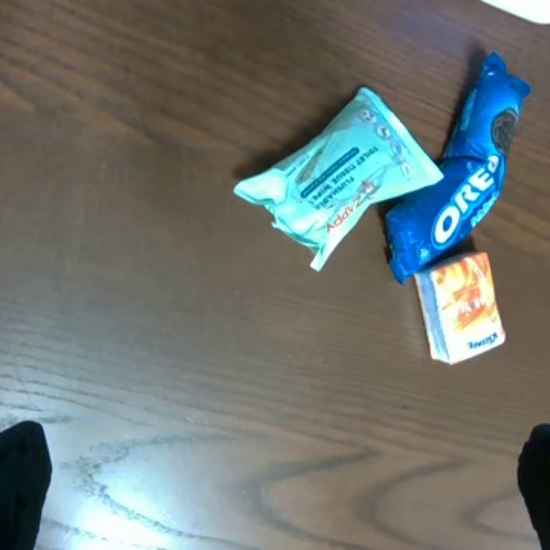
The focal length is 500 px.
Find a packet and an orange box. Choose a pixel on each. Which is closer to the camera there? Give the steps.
Packet: at (364, 162), depth ≈ 31.9 cm
Orange box: at (456, 289), depth ≈ 36.1 cm
Depths: 31.9 < 36.1
Closer to the camera: packet
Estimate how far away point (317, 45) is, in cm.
35.2
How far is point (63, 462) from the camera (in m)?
0.314
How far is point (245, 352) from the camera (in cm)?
34.6
